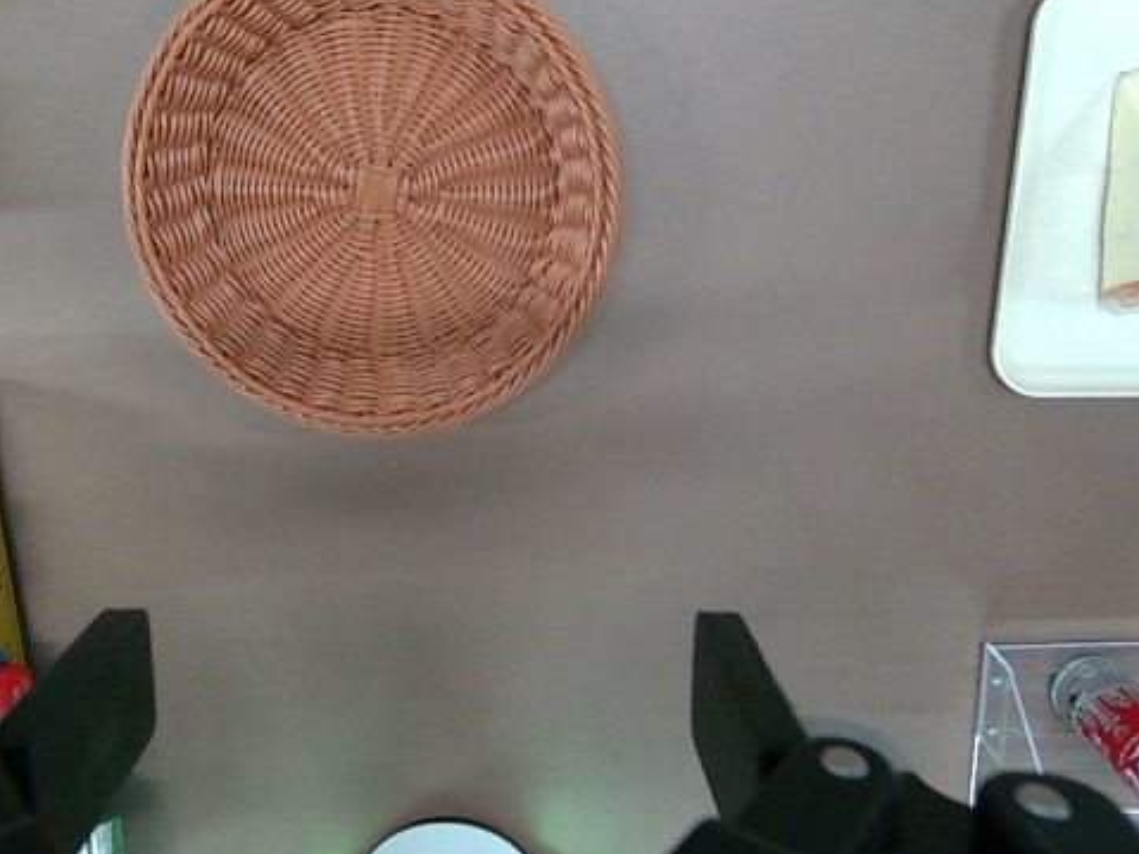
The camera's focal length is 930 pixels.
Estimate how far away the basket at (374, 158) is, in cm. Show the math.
True size ≈ 29.2 cm
Edges: (193, 3), (553, 363)
Size in pixels = √((553 - 193)² + (363 - 3)²) = 509 px
Distance = focal length × true size / size in pixels = 930 × 29.2 / 509 = 53.4 cm
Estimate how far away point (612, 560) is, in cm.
65.0
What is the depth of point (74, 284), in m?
0.612
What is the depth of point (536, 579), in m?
0.655
